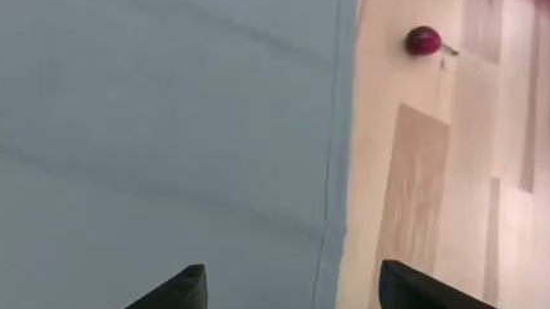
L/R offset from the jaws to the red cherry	Right by 111 millimetres.
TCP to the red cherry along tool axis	223 millimetres.
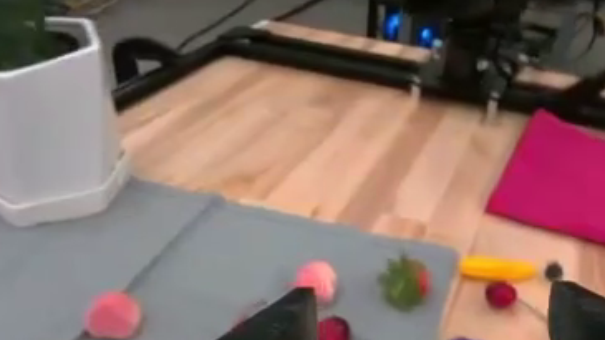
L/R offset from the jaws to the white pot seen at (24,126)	Left by 280 millimetres.
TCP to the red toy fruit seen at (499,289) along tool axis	274 millimetres.
